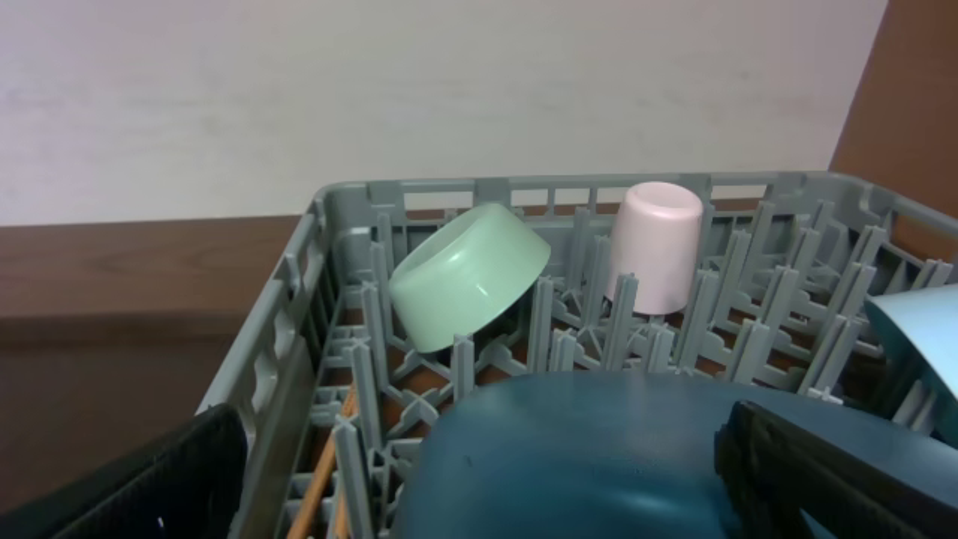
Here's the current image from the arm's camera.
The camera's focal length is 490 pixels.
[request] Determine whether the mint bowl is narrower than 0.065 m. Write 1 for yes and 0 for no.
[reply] 0
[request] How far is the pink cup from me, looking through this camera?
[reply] ~0.335 m.
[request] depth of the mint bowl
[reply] ~0.278 m.
